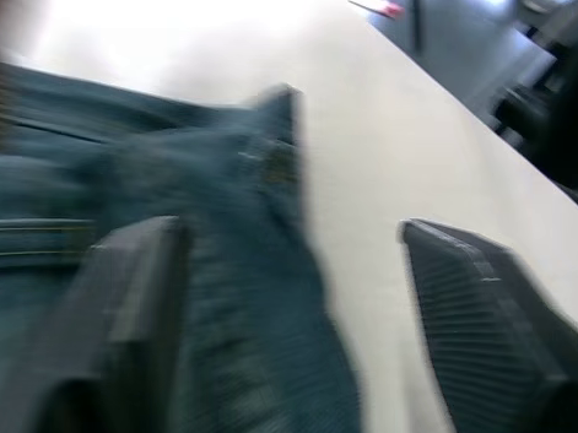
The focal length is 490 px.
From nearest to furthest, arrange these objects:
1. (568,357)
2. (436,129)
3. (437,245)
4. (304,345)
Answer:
(568,357) < (437,245) < (304,345) < (436,129)

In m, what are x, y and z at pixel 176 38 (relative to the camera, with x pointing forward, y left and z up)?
(0.265, 0.062, 0.097)

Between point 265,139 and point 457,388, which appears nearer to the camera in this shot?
point 457,388

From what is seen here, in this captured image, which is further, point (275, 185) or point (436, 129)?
point (436, 129)

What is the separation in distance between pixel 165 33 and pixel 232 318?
204mm

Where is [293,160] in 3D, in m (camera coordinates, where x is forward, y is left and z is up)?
(0.178, -0.002, 0.020)

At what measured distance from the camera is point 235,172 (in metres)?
0.15

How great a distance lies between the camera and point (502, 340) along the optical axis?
0.218 feet

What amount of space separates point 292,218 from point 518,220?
0.292 ft

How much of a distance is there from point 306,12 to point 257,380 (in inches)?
8.97

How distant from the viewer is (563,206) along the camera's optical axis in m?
0.19

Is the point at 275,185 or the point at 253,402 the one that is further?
the point at 275,185

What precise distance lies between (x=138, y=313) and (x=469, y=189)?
16.2 centimetres

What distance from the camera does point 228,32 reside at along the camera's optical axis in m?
0.27

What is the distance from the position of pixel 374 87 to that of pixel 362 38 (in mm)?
43

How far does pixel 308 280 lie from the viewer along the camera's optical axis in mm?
143

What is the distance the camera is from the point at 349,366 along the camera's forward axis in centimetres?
13.1

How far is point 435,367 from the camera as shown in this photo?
85 mm

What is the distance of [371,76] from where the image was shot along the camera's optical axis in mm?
241

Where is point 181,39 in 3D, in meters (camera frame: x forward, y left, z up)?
(0.264, 0.059, 0.096)

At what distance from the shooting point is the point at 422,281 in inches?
3.63

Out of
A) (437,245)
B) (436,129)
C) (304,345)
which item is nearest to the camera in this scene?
(437,245)

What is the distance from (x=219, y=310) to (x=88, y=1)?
259mm
